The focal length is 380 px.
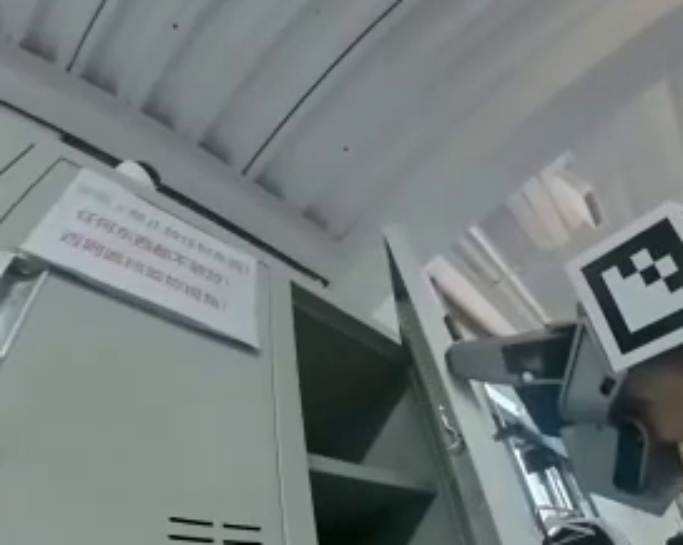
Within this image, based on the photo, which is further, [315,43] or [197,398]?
[315,43]

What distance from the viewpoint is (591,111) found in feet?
4.107

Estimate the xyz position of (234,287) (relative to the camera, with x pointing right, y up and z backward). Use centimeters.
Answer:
(-11.2, -1.3, -40.3)

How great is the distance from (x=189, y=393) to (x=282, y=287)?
0.218m

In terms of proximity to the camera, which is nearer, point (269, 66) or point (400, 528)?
point (400, 528)

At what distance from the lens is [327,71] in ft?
4.443

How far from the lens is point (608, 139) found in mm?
3475

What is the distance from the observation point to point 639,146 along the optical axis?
137.60 inches

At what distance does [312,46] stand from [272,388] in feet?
4.280

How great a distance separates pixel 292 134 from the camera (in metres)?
1.470

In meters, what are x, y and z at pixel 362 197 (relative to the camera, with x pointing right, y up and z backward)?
(0.088, 0.320, -1.663)

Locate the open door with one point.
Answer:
(428, 420)

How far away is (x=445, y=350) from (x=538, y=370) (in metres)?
0.080

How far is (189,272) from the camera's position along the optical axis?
14.55 inches

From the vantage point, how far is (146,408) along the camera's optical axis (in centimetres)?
23.7

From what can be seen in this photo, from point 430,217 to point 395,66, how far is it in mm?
562

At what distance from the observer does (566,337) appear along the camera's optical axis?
0.195 meters
